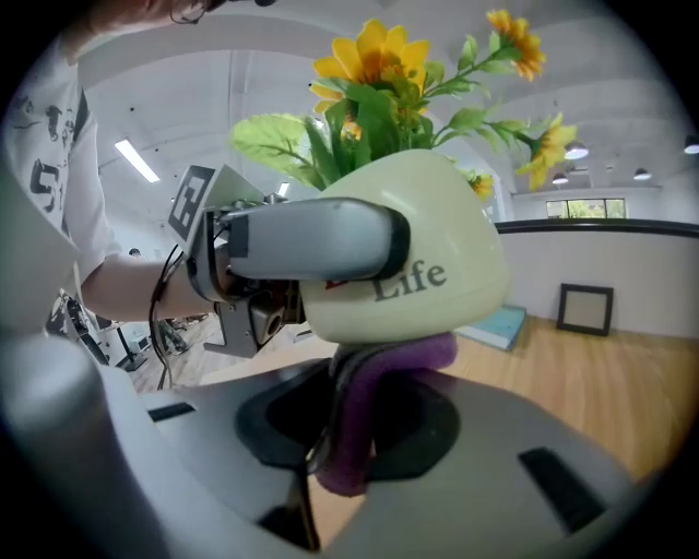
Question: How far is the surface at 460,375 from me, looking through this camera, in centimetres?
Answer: around 24.9 centimetres

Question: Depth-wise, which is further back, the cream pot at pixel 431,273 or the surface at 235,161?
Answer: the surface at 235,161

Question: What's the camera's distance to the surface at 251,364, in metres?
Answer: around 0.389 metres

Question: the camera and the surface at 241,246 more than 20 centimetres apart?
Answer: no

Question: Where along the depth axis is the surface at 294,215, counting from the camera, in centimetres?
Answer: around 6.4 centimetres

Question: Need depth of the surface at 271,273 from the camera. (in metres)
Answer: around 0.072 metres

